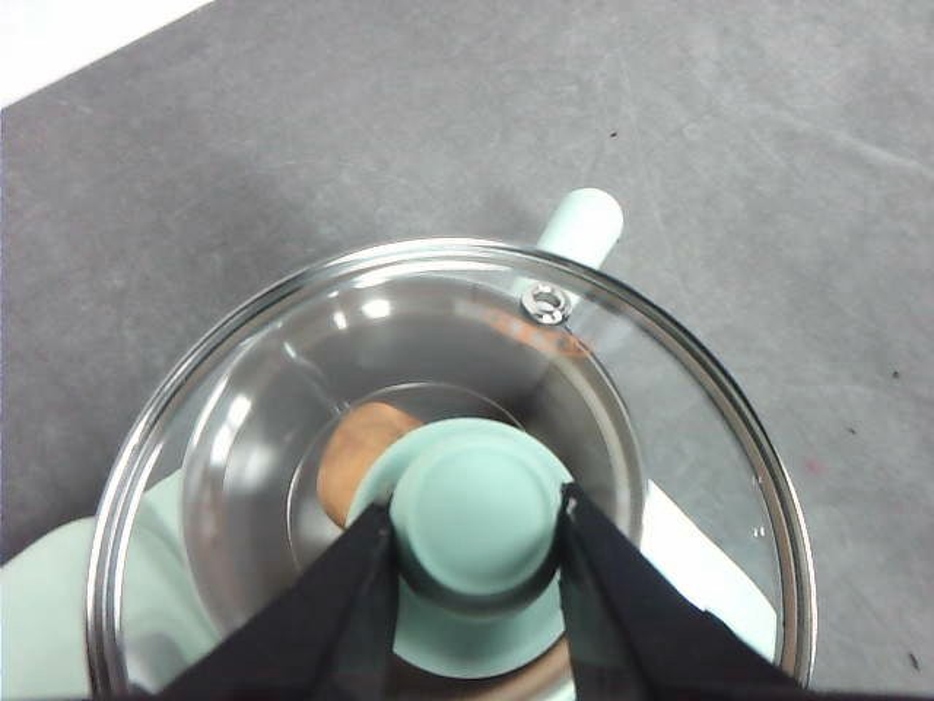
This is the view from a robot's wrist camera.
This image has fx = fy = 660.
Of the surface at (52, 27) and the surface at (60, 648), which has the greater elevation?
surface at (60, 648)
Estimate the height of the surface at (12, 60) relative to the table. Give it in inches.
0.9
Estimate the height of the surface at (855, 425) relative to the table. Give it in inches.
0.0
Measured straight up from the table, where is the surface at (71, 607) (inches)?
3.4
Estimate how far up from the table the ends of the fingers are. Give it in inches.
9.5
